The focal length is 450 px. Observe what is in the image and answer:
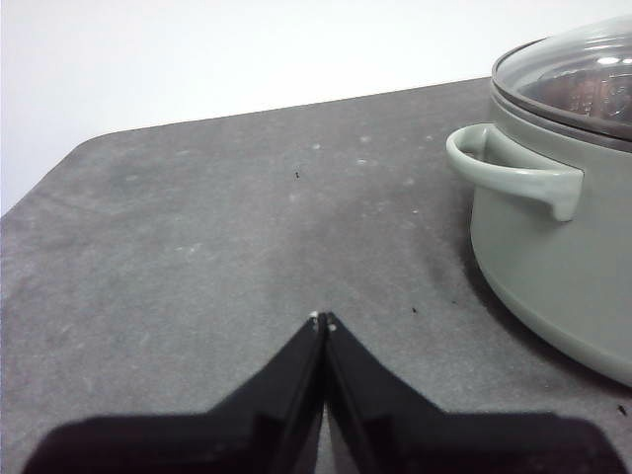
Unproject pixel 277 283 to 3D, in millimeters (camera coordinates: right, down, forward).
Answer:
(-35, 36, 347)

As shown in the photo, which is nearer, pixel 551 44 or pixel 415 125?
pixel 551 44

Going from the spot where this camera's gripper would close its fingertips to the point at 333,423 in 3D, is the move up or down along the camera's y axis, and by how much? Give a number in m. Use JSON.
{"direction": "down", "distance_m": 0.017}

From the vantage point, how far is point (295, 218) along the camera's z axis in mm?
429

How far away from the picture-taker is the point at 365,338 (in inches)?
11.37

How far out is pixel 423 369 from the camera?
0.859ft

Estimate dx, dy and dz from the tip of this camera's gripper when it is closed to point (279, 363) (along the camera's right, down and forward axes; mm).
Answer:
(-9, 1, -35)

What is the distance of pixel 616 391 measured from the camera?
23.5 cm

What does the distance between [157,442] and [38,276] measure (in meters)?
0.417

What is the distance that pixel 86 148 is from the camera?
69.4 centimetres

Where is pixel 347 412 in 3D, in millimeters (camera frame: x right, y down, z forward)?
(5, 34, 87)

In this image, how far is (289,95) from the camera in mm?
747

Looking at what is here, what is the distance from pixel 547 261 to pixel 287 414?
18.6 cm

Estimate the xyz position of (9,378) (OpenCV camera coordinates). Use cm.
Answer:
(-20.9, 9.4, 29.9)

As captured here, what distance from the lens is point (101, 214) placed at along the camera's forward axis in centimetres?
48.9

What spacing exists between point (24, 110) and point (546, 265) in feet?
2.658

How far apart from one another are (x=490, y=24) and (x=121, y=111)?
23.92 inches

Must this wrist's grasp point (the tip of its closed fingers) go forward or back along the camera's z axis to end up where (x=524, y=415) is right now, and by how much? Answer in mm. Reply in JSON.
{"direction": "back", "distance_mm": 75}

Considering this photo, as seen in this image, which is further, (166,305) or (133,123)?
(133,123)

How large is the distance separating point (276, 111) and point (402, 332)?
21.30 inches

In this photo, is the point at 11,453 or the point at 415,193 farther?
the point at 415,193

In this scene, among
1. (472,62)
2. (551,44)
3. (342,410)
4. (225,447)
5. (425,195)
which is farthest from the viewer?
(472,62)

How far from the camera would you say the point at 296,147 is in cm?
58.6

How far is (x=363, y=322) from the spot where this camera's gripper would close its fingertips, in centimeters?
17.2

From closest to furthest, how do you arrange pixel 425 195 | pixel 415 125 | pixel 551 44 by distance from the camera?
pixel 551 44, pixel 425 195, pixel 415 125

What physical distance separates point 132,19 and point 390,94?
0.408 m

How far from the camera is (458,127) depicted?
1.873ft
